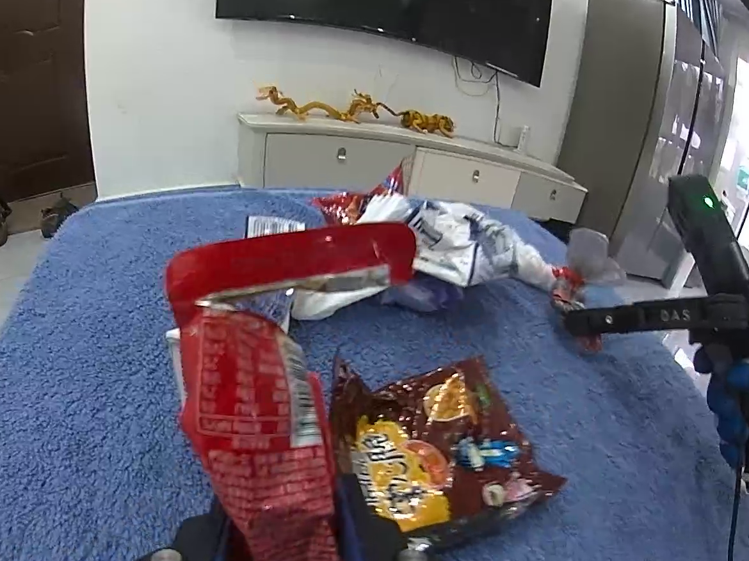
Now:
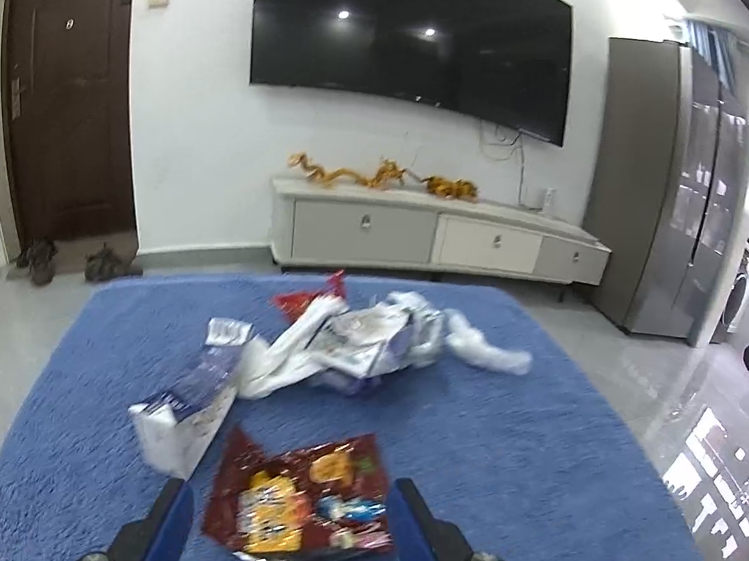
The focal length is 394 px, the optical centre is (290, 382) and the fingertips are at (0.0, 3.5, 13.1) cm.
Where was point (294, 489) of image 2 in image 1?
[407, 435]
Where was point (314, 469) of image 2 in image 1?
[429, 405]
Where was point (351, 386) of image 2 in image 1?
[433, 300]
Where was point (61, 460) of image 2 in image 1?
[52, 433]
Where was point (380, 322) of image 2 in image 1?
[452, 227]
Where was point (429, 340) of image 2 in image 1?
[502, 251]
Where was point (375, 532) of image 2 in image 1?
[517, 480]
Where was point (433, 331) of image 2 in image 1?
[502, 242]
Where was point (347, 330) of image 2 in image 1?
[438, 228]
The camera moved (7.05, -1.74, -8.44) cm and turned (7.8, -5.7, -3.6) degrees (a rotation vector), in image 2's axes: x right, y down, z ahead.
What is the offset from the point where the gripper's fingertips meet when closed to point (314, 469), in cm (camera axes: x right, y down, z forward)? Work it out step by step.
Match in image 1: (429, 405)
Lens distortion: small
With the camera's turn undone = (429, 405) rotated by (-7.8, 5.7, 3.6) degrees = (475, 472)
Parallax in x = 475 - 314 = 161 px
Pixels from centre = 475 - 290 = 185 px
Depth = (focal length × move right - pixels from centre × move ahead) / parallax = (394 × 7.05 - 185 × (-8.44)) / 161 = (2777.7 - (-1561.4)) / 161 = 4339.1 / 161 = 27.0 cm
Right of the camera = (x - centre x) × depth / focal length = (314 - 290) × 27.0 / 394 = 1.6 cm
Down from the camera = (y - centre y) × depth / focal length = (469 - 382) × 27.0 / 394 = 6.0 cm
From the fingertips = (right, down, depth) - fingertips = (1.6, 6.0, 27.0) - (0.0, 3.5, 13.1) = (1.6, 2.5, 13.9) cm
Is that point where the fingertips would close? no
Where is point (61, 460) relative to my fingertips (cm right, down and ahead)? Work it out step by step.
Match in image 1: (52, 433)
Lens distortion: too large to triangulate
Estimated depth ≈ 26.0 cm
Right of the camera ≈ -17.4 cm
Down from the camera ≈ 6.0 cm
From the fingertips = (right, down, depth) - fingertips = (-17.4, 6.0, 26.0) - (0.0, 3.5, 13.1) = (-17.4, 2.5, 12.9) cm
Is that point where the fingertips would close? no
